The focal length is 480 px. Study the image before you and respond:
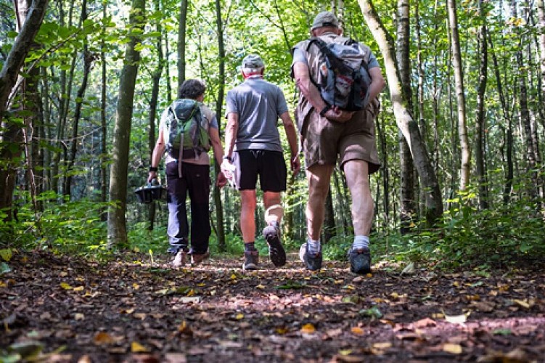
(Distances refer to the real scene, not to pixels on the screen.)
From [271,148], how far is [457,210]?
2.23m

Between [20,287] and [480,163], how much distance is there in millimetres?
13886

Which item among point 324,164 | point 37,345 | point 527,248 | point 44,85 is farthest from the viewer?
point 44,85

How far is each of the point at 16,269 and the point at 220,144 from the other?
3.14m

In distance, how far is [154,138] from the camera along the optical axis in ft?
57.2

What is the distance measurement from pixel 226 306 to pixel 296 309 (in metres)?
0.48

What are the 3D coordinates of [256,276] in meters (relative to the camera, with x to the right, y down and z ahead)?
(-0.16, 0.94, 4.80)

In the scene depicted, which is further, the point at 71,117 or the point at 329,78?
the point at 71,117

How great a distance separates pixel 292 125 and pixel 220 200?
914 cm

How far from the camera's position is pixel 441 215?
20.2ft

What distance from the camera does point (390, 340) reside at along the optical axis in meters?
2.20

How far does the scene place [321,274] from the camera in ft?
15.3

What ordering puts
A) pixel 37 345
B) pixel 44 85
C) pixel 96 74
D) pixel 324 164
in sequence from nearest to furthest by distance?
pixel 37 345, pixel 324 164, pixel 44 85, pixel 96 74

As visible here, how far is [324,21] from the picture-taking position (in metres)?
4.96

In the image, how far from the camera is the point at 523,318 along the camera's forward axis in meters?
2.47

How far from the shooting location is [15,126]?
5.17 metres

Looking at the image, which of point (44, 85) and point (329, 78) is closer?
point (329, 78)

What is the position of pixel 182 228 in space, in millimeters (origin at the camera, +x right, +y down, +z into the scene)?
(-1192, 620, 6383)

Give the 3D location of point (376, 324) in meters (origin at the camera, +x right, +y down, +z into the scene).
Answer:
(0.54, 0.75, 2.53)

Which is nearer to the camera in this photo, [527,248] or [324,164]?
[527,248]

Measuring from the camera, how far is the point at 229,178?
18.9 ft

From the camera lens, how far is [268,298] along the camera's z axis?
11.2 feet

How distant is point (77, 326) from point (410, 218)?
588 centimetres
